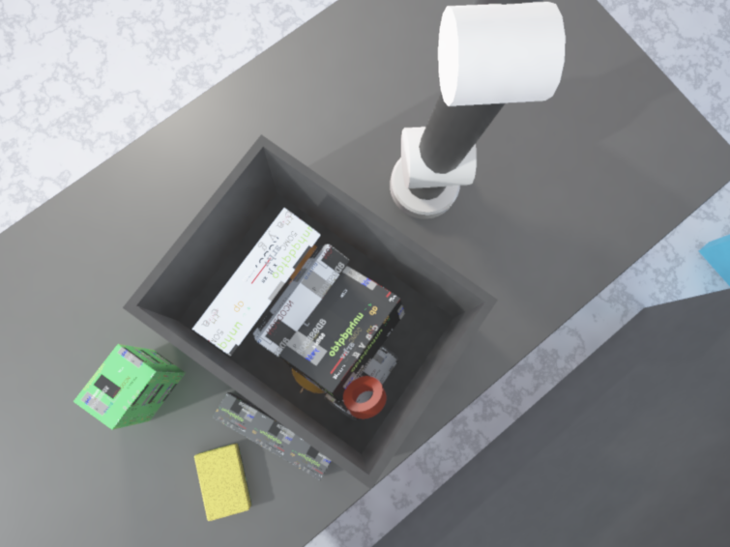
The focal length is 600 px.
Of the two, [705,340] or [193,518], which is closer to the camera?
[193,518]

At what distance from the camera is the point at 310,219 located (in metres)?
1.05

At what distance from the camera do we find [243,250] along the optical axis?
103.2cm

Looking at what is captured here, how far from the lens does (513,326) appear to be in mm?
1037

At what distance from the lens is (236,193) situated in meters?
0.86

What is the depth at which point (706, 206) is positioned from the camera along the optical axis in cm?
186.6

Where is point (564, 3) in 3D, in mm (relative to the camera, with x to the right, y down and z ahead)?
(381, -517, 1149)

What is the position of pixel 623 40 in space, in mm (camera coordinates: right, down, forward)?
(491, -444, 1142)

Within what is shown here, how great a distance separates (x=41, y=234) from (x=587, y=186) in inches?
37.71

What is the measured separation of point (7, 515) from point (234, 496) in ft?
1.17

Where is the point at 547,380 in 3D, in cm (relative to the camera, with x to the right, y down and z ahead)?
(53.1, 31.1, 174.8)

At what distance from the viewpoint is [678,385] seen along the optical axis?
113.8 cm

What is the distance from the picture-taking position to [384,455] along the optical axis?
0.78 metres

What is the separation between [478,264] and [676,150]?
43.6cm

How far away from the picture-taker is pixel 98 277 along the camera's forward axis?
101.5cm

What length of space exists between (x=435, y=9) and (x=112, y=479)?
1000 mm

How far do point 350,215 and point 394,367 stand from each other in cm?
29.1

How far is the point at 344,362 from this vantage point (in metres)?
0.83

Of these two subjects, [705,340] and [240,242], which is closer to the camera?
[240,242]

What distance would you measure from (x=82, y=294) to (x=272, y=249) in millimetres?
412
